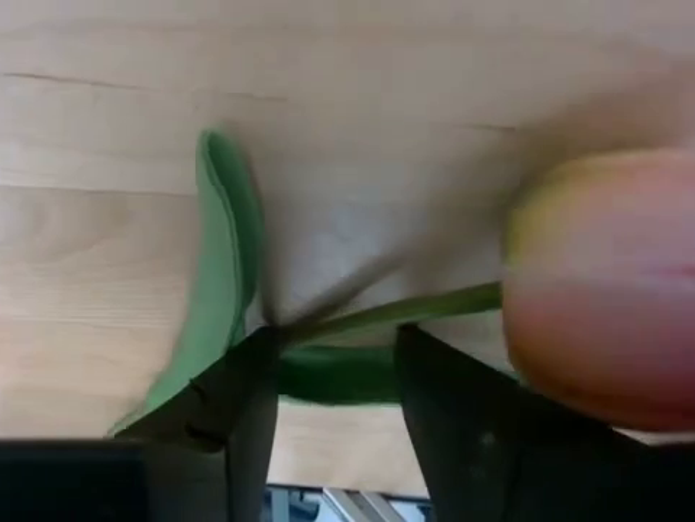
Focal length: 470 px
1. Which of the tulip stem at x=381, y=313 or the pink-yellow tulip bud at x=629, y=283 could the wrist camera touch with a longer straight move?
the tulip stem
2. To list the tulip stem at x=381, y=313 ahead of the pink-yellow tulip bud at x=629, y=283 when naming things across the image from one edge to the other, which edge, left or right, do you begin at?
left
3. If a curtain were drawn across the photo starting from the right edge, would the pink-yellow tulip bud at x=629, y=283 be hidden before the centre is?
yes
4. If you covered the right half of this photo with your hand, would most of the green leaf at x=219, y=254 still be visible?
yes
5. Project the centers of the green leaf at x=219, y=254 and the tulip stem at x=381, y=313 onto the image's horizontal axis. Which end of the resulting interval, right or left, comes from the tulip stem at x=381, y=313?
right
